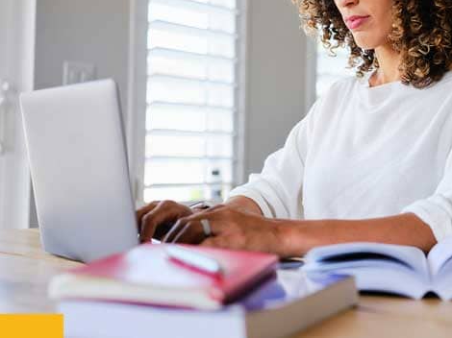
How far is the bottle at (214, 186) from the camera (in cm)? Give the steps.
Edge pixels: (215, 167), (215, 201)
Physical span across the view ≈ 15.2 cm
Span in pixels = 201 − 167 = 34 px
Focal length ≈ 720 px
Distance from the camera = focal length × physical span ÷ span in pixels = 720 × 15.2 ÷ 34 = 321.9 cm
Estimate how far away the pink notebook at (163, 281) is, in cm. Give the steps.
Edge pixels: (55, 275), (253, 288)
Physical span across the view ≈ 14.2 cm
Span in pixels = √((253 − 55)² + (288 − 275)²) = 198 px
Distance from the camera = focal length × physical span ÷ span in pixels = 720 × 14.2 ÷ 198 = 51.6 cm
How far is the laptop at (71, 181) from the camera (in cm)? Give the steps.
Edge pixels: (67, 85), (93, 260)
Physical span across the view ≈ 20.2 cm
Span in pixels = √((93 − 67)² + (260 − 85)²) = 177 px
Distance from the camera = focal length × physical span ÷ span in pixels = 720 × 20.2 ÷ 177 = 82.2 cm
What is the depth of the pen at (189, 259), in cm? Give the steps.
Edge pixels: (164, 249), (222, 270)
Physical span across the view ≈ 4.7 cm
Span in pixels = √((222 − 164)² + (270 − 249)²) = 62 px
Distance from the camera = focal length × physical span ÷ span in pixels = 720 × 4.7 ÷ 62 = 54.6 cm
